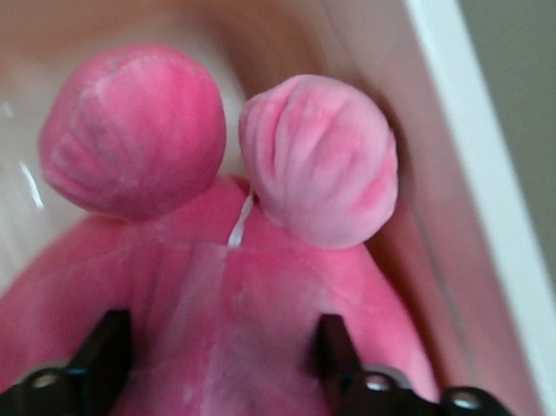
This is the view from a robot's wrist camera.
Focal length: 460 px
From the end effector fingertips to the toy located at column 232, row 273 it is 2.6 centimetres.
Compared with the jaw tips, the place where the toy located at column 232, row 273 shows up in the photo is higher.
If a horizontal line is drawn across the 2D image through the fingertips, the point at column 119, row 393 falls below it.
